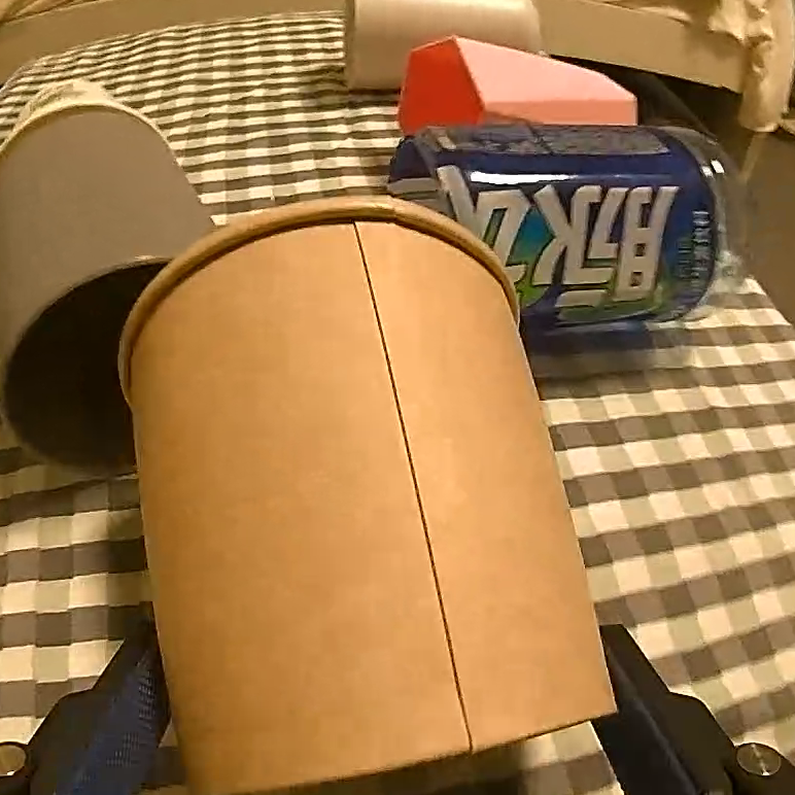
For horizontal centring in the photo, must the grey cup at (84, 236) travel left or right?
Right.
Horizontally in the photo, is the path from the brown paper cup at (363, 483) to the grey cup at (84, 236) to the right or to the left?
Left.
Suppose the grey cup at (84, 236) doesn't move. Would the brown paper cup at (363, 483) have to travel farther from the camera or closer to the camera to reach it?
Farther.
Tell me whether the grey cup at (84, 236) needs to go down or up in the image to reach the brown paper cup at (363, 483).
Down.
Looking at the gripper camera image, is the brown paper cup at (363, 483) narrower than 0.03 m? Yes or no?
No.
